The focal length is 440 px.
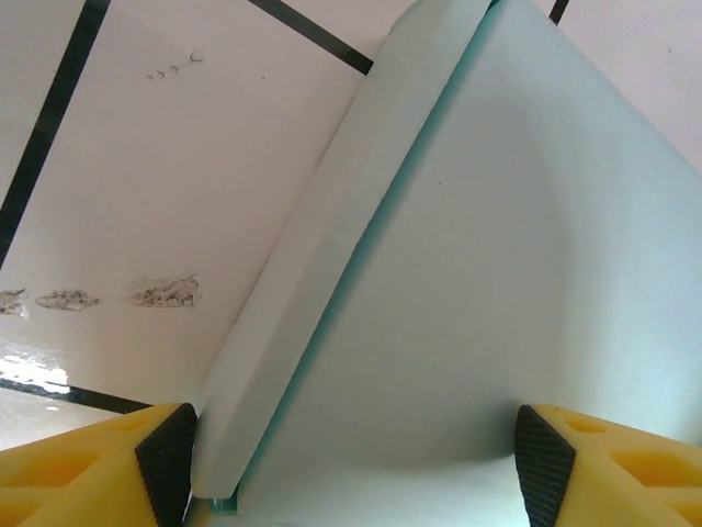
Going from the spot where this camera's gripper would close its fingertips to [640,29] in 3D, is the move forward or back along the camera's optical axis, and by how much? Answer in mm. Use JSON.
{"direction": "forward", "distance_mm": 39}

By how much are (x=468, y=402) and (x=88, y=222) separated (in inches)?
3.56

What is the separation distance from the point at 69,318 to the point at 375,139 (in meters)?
0.078

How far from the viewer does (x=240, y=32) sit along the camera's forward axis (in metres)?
0.096

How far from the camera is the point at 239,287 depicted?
4.26 inches

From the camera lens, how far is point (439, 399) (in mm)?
89

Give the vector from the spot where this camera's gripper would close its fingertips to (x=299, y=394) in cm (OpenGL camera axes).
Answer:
(-1.0, 1.1, 1.5)

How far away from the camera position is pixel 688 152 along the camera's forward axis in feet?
0.496

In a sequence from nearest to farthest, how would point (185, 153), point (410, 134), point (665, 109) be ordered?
1. point (410, 134)
2. point (185, 153)
3. point (665, 109)

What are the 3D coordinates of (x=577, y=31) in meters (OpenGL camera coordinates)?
(0.067, 0.069, -0.125)

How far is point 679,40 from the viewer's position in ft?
0.456

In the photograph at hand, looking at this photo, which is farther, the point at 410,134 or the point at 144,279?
the point at 144,279

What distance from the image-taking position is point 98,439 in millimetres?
73

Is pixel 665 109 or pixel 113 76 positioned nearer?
pixel 113 76

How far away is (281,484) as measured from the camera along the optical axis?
80mm

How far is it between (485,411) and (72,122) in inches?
4.17

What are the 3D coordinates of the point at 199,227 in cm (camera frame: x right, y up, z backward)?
(-3.5, 0.9, -10.2)

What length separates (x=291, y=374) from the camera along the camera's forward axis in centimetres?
7.7

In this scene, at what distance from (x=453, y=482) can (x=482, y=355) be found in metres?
0.030

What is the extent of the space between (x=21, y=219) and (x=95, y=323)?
0.088ft

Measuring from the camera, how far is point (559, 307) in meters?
0.094

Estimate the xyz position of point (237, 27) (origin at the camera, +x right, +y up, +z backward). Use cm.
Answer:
(-2.5, 5.3, -9.6)

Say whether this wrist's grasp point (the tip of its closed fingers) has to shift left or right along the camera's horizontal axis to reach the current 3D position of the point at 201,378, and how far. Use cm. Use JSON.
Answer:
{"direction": "left", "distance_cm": 3.9}

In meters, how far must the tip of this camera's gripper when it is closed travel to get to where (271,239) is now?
0.048

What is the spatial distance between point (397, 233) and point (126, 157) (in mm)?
62

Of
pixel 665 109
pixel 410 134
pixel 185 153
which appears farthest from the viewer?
pixel 665 109

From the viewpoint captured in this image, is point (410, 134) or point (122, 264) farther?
point (122, 264)
